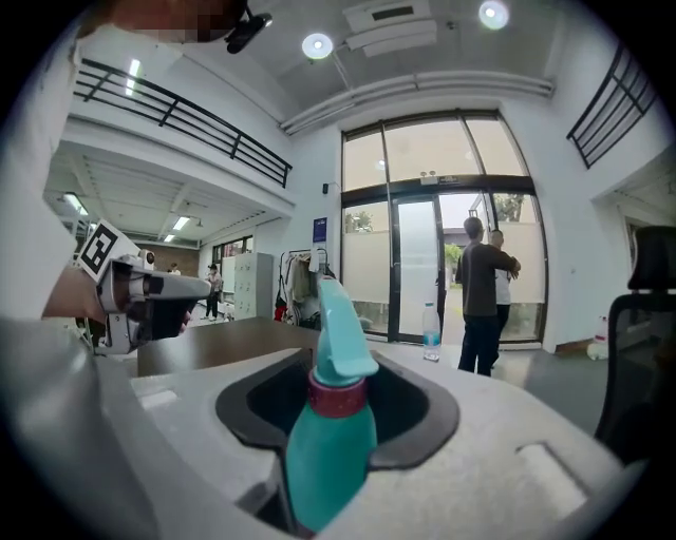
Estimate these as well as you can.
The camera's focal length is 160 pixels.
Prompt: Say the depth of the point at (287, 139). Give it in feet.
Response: 10.5

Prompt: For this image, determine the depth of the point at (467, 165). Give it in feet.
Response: 6.4

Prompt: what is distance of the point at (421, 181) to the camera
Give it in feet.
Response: 7.3

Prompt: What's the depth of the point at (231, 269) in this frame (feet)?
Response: 14.9

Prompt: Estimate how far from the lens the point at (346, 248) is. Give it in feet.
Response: 9.5

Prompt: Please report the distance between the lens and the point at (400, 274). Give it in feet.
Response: 8.1

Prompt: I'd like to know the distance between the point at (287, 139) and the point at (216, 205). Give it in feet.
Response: 7.7

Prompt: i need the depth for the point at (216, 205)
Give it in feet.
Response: 9.2

